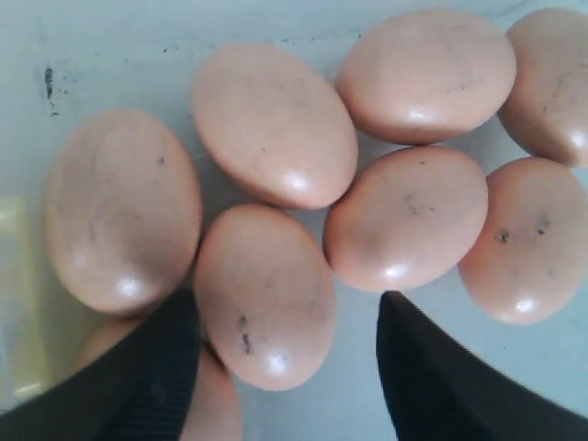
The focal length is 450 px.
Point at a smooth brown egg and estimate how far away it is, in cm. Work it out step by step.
Position in the image: (123, 206)
Edge pixels: (123, 109), (123, 313)
Size in pixels = 313 − 109 = 204 px
Real size ≈ 5.4 cm
Depth = focal length × real size / size in pixels = 450 × 5.4 / 204 = 11.9 cm
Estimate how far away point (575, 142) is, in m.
0.15
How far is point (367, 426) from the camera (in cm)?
18.0
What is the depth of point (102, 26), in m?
0.15
